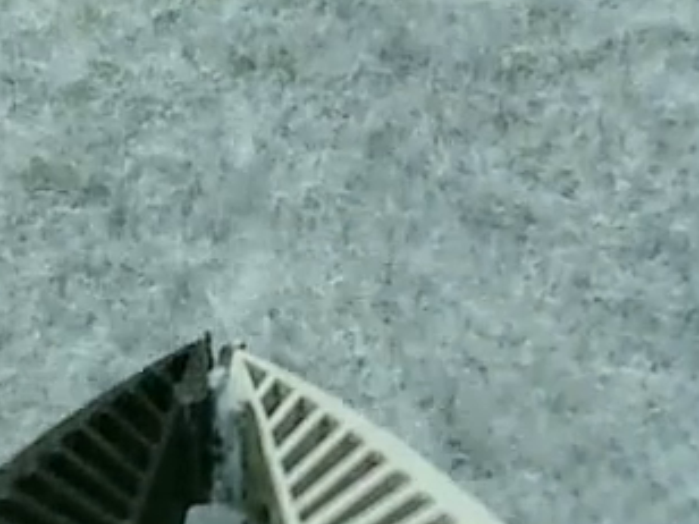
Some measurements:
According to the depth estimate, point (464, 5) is 13.5 cm from the camera.
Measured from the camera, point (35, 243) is 13.1 cm away.
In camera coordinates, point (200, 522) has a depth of 12.7 cm.
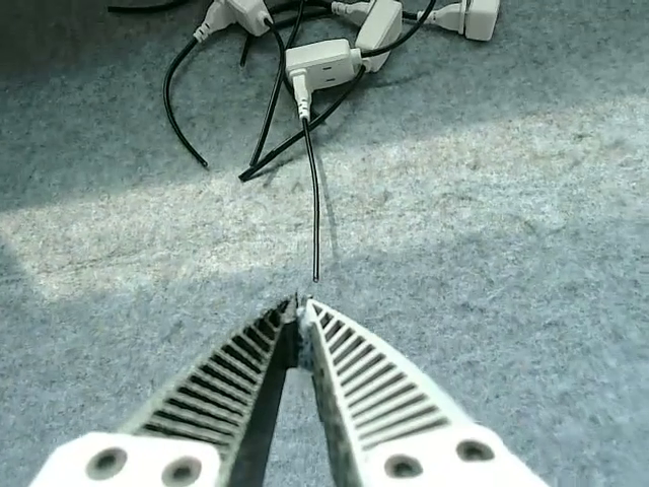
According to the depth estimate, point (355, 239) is 30.7 cm from the camera.
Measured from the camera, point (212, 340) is 29.1 cm away.
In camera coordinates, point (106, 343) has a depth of 29.5 cm.
